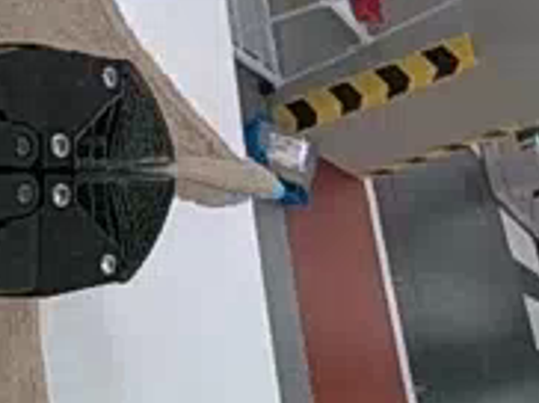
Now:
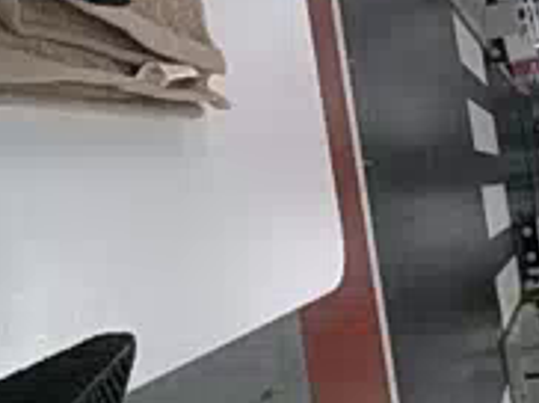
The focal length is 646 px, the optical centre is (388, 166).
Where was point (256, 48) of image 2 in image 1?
out of view
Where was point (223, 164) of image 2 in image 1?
out of view
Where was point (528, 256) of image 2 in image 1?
out of view
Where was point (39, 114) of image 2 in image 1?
out of view
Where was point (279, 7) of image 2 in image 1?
out of view
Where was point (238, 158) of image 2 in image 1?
out of view
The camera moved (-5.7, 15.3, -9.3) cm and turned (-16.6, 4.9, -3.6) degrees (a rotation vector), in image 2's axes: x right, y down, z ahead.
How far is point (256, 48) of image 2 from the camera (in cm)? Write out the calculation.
Same point in image 1: out of view, so can't triangulate
Estimated depth ≈ 48.1 cm
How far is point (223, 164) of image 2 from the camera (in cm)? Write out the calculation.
Same point in image 1: out of view, so can't triangulate
Estimated depth ≈ 41.1 cm
